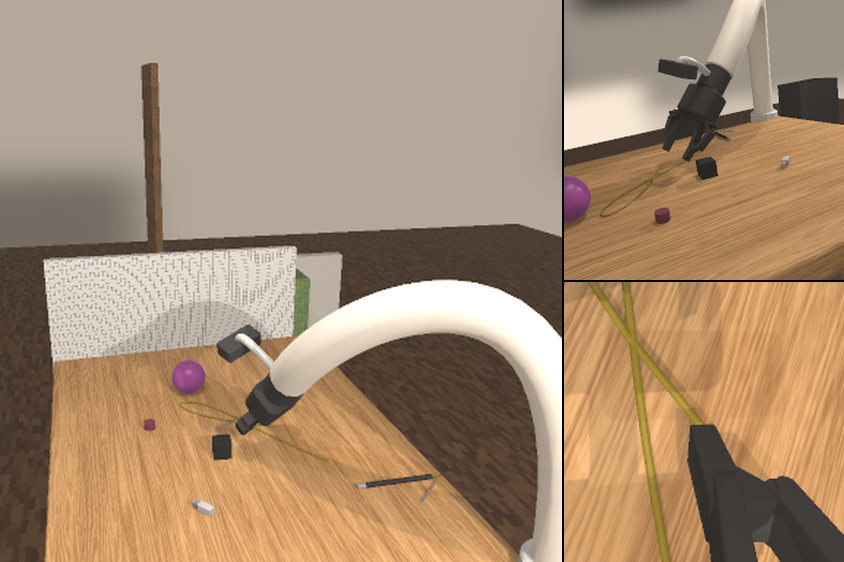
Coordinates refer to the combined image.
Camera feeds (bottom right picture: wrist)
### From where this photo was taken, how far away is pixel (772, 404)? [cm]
21.6

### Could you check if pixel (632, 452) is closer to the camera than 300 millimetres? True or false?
true

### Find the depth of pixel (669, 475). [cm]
19.1

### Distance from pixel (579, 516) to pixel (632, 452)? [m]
0.033

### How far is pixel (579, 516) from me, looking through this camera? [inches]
6.8

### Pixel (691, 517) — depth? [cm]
19.4

